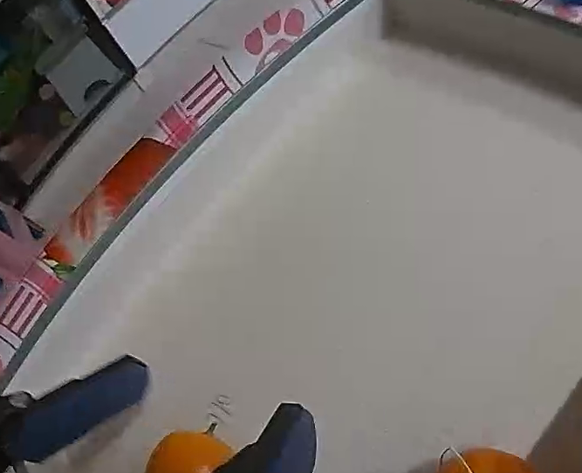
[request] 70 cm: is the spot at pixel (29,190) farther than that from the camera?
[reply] Yes.
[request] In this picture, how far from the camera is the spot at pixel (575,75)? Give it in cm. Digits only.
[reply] 19.9
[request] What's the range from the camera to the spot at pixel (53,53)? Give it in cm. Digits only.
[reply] 130.0
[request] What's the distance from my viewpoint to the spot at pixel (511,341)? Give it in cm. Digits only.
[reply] 16.5
